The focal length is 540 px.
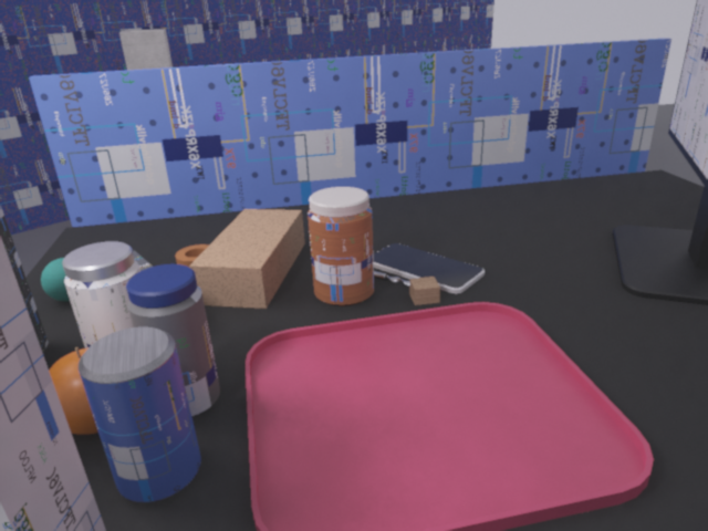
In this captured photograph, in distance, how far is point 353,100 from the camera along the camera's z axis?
100.6 centimetres

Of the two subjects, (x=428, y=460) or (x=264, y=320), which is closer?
(x=428, y=460)

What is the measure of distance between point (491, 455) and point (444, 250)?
0.405 metres

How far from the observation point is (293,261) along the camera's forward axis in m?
0.786

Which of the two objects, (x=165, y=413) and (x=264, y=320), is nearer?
(x=165, y=413)

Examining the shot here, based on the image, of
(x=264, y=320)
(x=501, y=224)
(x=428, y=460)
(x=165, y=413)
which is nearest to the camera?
(x=165, y=413)

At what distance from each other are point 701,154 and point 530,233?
0.809ft

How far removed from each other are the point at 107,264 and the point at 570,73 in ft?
3.074

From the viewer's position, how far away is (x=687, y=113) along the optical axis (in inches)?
31.36

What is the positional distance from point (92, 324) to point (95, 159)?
571 mm

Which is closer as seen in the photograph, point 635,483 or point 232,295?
point 635,483

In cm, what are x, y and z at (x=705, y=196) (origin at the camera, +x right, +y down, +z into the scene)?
(45.3, -8.9, 69.6)

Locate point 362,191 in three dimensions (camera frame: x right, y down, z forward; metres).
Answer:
(0.010, -0.088, 0.649)

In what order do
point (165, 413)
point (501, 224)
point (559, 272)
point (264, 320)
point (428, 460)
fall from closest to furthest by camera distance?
1. point (165, 413)
2. point (428, 460)
3. point (264, 320)
4. point (559, 272)
5. point (501, 224)

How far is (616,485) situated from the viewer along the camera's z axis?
0.408m

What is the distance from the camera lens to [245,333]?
24.53 inches

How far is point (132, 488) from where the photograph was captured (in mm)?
404

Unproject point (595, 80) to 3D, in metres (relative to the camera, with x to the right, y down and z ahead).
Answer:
(0.479, -0.367, 1.071)

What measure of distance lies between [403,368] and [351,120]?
0.610 metres

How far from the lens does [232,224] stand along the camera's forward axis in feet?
2.559

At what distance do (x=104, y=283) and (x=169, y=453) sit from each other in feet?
0.585

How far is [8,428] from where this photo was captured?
0.893ft

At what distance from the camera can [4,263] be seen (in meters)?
0.268
